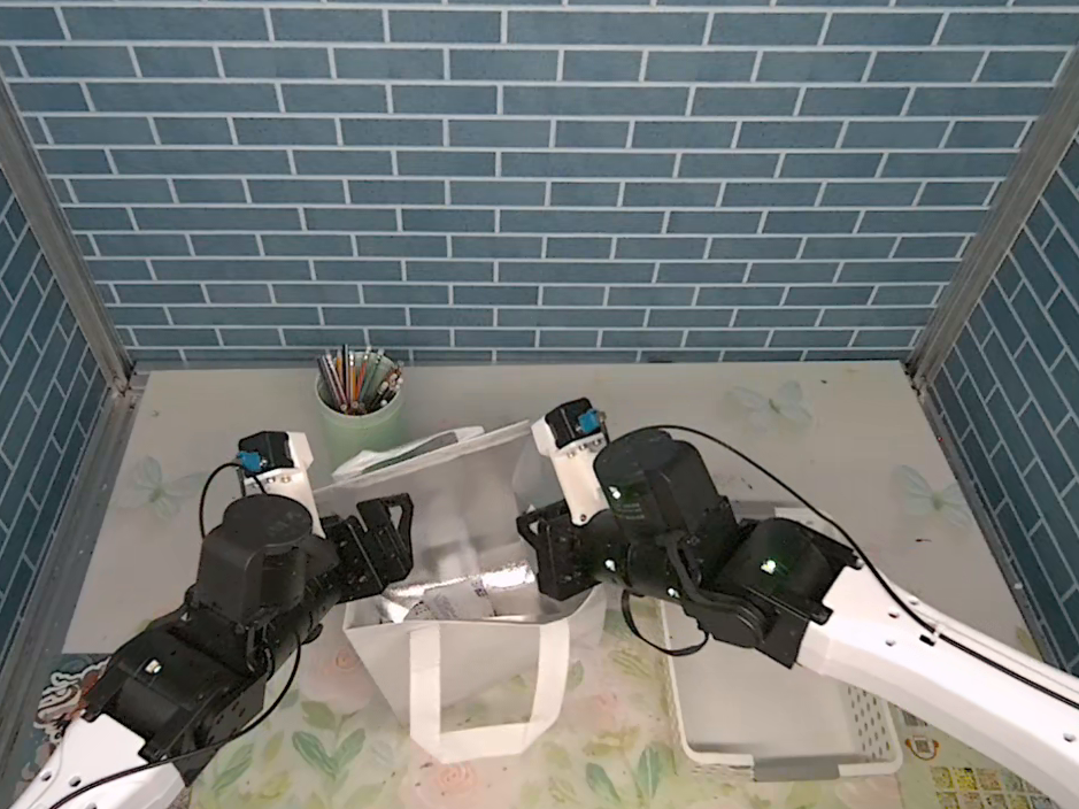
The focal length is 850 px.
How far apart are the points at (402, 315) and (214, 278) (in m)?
0.261
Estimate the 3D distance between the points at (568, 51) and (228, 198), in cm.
45.4
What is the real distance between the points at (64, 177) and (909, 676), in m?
1.045
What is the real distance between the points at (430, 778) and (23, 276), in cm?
77.1
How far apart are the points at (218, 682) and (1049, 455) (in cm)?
97.4
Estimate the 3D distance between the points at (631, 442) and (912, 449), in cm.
76.7
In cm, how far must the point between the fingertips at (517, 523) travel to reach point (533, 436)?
10.4
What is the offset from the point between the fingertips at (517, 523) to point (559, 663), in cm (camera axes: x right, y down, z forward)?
3.3, 11.3, -4.4
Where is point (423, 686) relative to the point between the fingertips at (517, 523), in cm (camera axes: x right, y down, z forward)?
-7.9, 12.8, -5.6
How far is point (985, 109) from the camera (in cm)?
97.4
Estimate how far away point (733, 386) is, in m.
1.233
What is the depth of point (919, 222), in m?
1.089
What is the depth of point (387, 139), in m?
0.998
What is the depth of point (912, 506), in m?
1.099
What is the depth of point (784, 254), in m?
1.127
